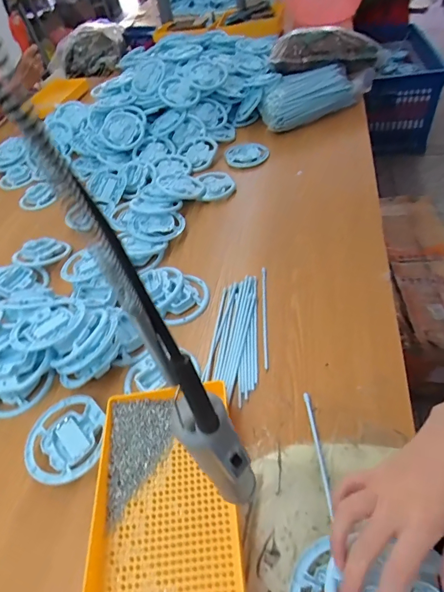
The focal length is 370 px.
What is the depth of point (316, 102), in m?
0.89
